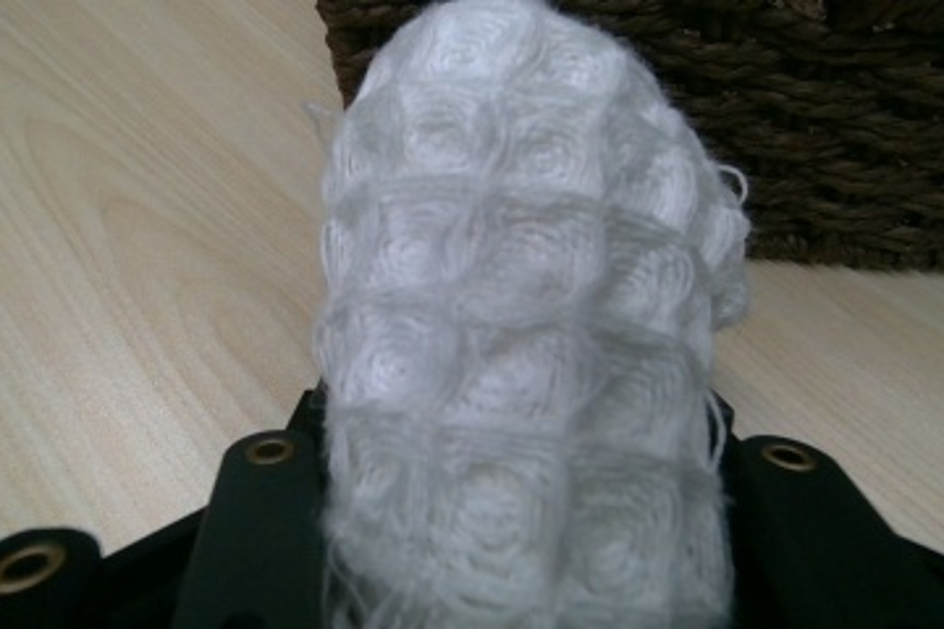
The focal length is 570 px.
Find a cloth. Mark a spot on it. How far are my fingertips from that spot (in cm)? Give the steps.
Where the fingertips would meet: at (482, 347), depth ~ 11.2 cm
Cloth: at (523, 237), depth ~ 6.8 cm
Forward = object depth - fingertip depth = 6.8 - 11.2 = -4.4 cm
Right of the fingertips ~ 0.1 cm
Down from the fingertips ~ -1.6 cm
Straight-line distance = sqrt(forward**2 + right**2 + down**2) = sqrt((-4.4)**2 + 0.1**2 + (-1.6)**2) = 4.7 cm
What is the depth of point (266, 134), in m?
0.168
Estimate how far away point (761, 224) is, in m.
0.139
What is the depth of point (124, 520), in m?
0.122
